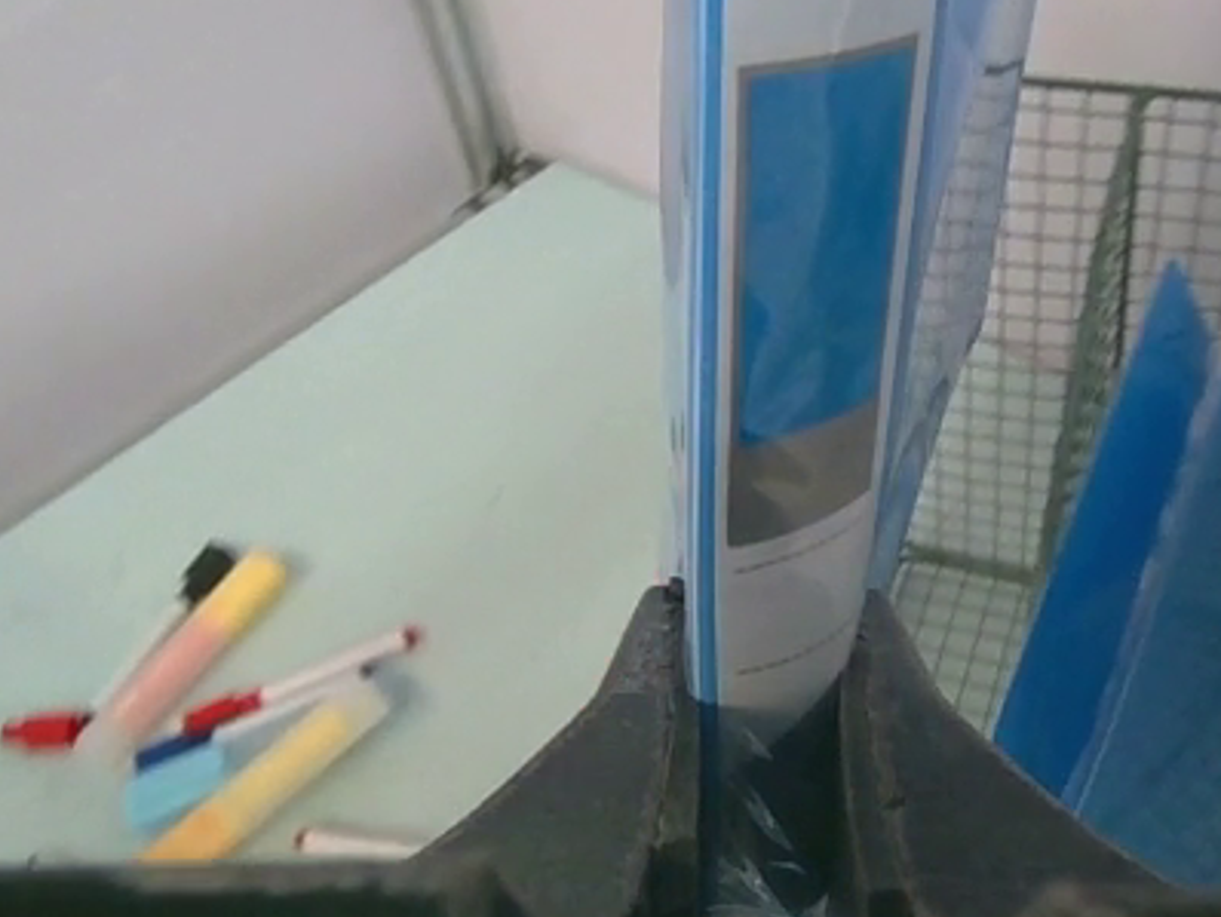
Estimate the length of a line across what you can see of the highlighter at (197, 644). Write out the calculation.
Actual size ≈ 11.4 cm
Edge pixels: (97, 750), (278, 559)
Size in the image = sqrt((278 - 97)^2 + (750 - 559)^2) = 263 px
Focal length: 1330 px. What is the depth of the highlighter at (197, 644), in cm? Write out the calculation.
Depth = focal length * actual size / size in the image = 1330 * 11.4 / 263 = 57.7 cm
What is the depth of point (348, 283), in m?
0.894
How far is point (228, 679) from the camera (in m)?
0.604
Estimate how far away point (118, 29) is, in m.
0.709
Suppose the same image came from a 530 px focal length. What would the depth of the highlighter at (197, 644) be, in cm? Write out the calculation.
Depth = focal length * actual size / size in the image = 530 * 11.4 / 263 = 23.0 cm
